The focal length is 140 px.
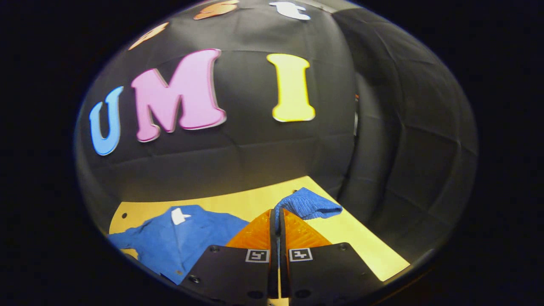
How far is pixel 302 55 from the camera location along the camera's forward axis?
383 mm

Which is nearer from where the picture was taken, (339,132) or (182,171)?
(182,171)

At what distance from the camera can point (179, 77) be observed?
0.938 ft

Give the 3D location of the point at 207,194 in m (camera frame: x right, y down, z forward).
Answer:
(-0.278, 0.181, 0.506)

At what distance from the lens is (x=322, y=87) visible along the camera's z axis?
0.460 m

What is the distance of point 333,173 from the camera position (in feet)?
2.202

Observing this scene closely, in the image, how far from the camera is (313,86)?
446 millimetres

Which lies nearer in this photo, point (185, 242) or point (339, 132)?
point (185, 242)

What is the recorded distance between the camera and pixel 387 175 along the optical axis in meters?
0.510

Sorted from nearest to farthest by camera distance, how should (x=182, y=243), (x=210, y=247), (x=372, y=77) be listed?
(x=210, y=247) → (x=182, y=243) → (x=372, y=77)

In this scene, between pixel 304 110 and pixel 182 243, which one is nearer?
pixel 182 243

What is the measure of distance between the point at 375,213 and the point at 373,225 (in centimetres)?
11.9

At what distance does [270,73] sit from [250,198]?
0.521 m

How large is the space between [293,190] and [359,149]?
1.414 feet

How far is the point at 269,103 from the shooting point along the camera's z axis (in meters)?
0.424

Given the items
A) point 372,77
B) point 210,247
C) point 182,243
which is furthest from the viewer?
point 372,77

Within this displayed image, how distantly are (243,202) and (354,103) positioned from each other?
2.340ft

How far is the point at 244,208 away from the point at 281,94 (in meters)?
0.470

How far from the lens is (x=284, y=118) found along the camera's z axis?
1.514 ft

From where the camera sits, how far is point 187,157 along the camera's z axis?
41.6cm

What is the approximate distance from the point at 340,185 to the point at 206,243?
765 mm

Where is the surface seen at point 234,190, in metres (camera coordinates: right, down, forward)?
(-0.162, 0.159, 0.537)

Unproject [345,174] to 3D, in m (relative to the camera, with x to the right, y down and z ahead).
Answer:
(0.426, 0.119, 0.713)
